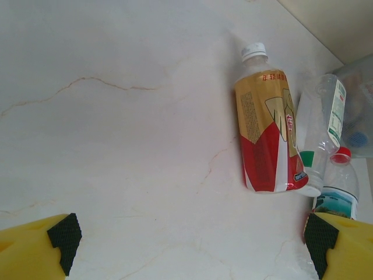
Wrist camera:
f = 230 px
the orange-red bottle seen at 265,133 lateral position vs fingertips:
0.086 m right
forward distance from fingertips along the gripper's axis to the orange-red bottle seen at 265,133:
0.164 m
